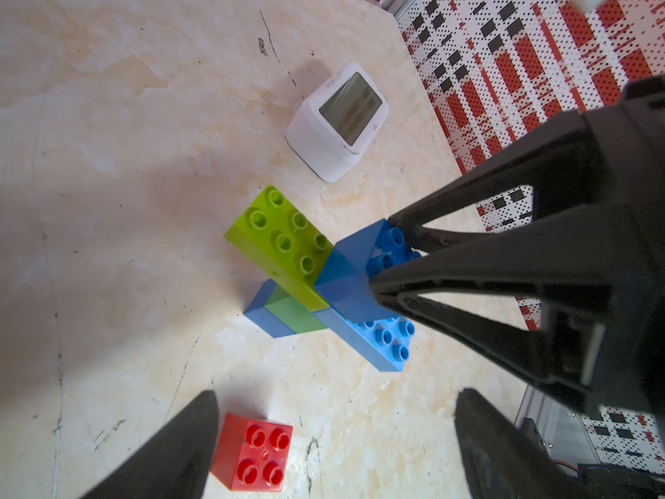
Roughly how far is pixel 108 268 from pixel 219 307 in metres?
0.071

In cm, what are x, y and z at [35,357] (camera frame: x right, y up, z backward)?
(-15.4, -5.2, -14.8)

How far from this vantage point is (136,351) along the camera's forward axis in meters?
0.173

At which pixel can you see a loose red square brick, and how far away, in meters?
(252, 451), 0.162 meters

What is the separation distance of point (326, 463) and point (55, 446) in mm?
171

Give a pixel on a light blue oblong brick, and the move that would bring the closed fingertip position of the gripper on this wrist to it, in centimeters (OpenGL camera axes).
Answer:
[382, 341], offset (2.8, 0.0, -6.5)

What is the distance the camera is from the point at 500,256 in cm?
7.5

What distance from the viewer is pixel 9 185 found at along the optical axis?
0.159 meters

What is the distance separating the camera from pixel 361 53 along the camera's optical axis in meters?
0.445

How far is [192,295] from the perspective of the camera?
0.200 m

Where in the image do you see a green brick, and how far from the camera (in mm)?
(291,314), 183 mm

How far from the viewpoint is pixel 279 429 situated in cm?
17.3

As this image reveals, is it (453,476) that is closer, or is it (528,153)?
(528,153)

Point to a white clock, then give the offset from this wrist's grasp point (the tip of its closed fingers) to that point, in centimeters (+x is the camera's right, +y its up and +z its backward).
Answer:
(337, 122), offset (0.4, 16.9, -18.6)

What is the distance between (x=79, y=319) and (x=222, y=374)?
0.291ft

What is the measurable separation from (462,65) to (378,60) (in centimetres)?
20.0

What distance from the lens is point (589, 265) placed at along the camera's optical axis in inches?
2.36

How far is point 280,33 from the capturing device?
339 mm

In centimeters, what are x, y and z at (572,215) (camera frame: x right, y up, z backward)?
(5.9, 0.8, -6.8)

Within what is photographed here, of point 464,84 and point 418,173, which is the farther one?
point 464,84

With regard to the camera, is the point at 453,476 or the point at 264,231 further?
the point at 453,476
